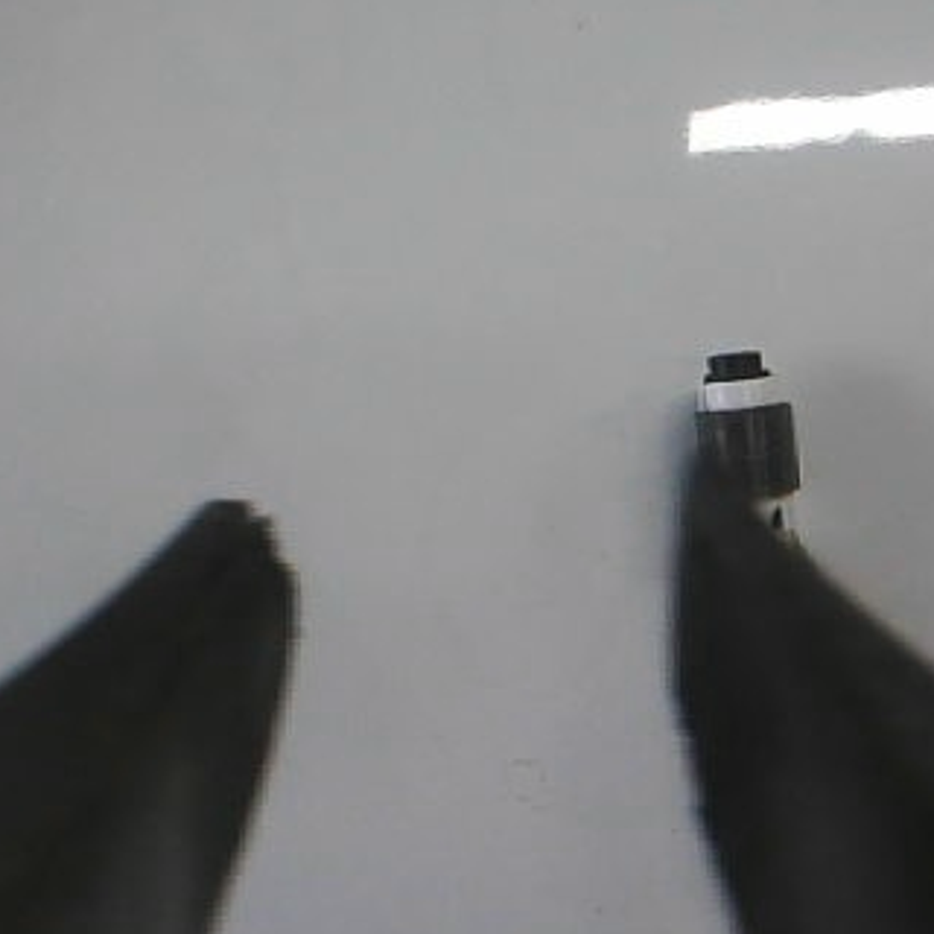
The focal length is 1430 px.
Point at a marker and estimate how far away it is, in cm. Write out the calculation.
Position in the image: (748, 418)
Opposite edges: (702, 451), (795, 439)
Span in the image = √((795 − 702)² + (451 − 439)²) = 94 px
Real span ≈ 2.2 cm
Depth = focal length × real span / span in the image = 1430 × 2.2 / 94 = 33.5 cm
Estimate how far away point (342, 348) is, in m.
0.368
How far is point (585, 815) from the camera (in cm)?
36.7
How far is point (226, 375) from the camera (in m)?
0.370
